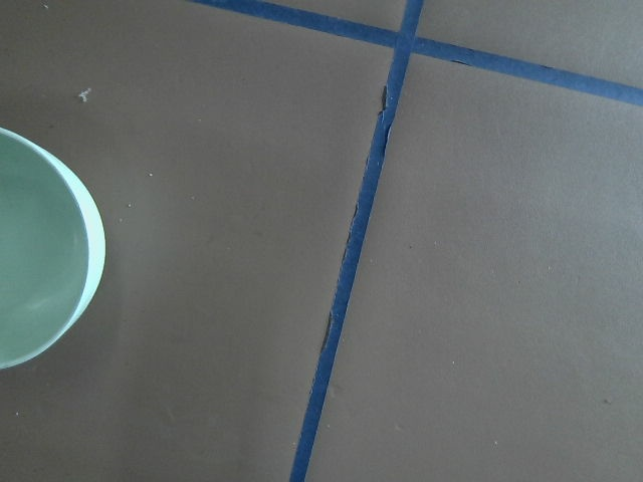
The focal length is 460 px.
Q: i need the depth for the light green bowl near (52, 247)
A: 29.2 cm
